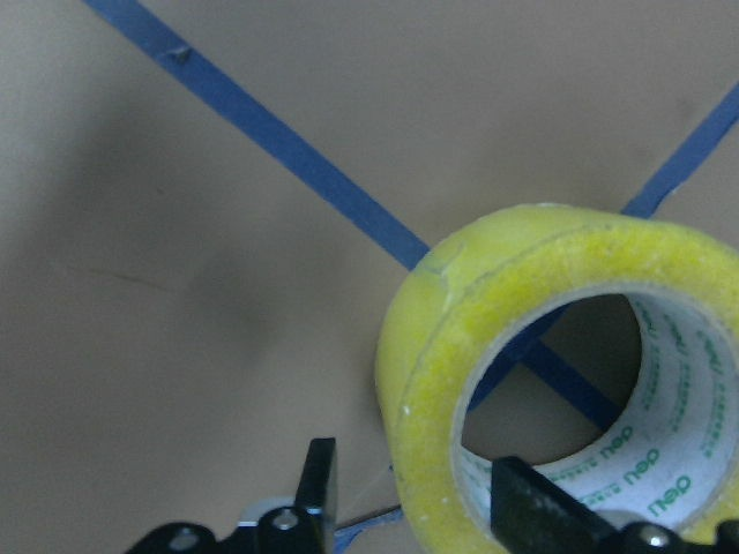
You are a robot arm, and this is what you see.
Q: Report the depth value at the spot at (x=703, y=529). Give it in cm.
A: 14.8cm.
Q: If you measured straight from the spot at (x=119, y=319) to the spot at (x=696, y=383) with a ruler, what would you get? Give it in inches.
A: 7.1in.
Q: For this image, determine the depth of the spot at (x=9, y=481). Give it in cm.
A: 18.0cm.
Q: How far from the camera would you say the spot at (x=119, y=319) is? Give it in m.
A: 0.171m.
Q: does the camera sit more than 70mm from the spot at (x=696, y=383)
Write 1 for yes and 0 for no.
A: 1
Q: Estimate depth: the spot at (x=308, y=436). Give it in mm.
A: 187mm.
